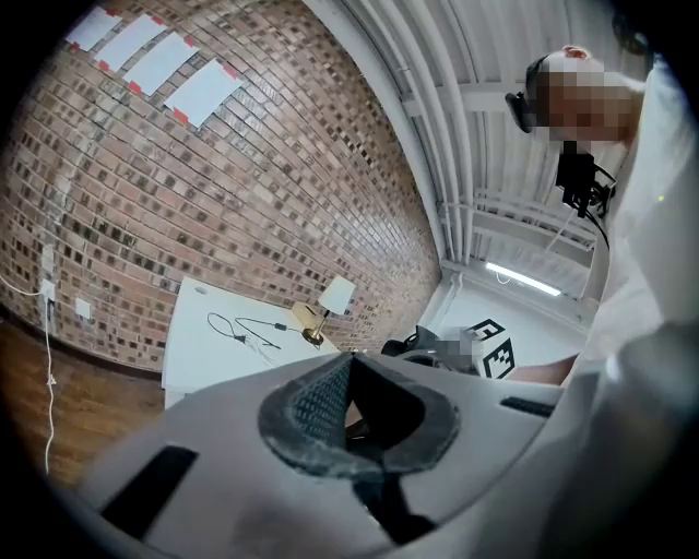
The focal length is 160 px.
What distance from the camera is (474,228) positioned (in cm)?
199.6

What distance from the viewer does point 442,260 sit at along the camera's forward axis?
3089mm

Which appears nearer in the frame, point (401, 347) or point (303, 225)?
point (401, 347)

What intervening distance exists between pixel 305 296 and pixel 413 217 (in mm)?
1466

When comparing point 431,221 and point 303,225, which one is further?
point 431,221

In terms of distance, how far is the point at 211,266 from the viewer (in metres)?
0.669

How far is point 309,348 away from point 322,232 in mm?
705

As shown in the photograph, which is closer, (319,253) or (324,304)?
(324,304)

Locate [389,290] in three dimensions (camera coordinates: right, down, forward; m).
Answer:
(0.491, 0.203, 1.996)

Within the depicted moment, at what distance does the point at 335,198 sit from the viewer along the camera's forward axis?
1011 mm

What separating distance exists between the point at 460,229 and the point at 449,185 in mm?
790

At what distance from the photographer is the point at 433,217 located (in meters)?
2.109

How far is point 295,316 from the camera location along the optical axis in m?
1.036

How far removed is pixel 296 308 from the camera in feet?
3.508

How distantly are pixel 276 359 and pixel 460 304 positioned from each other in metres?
3.791

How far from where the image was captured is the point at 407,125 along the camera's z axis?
1145 mm

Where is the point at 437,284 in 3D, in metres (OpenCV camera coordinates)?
(2.102, 0.238, 3.671)

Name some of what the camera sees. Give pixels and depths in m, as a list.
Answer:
- lamp [331,304]: 0.826 m
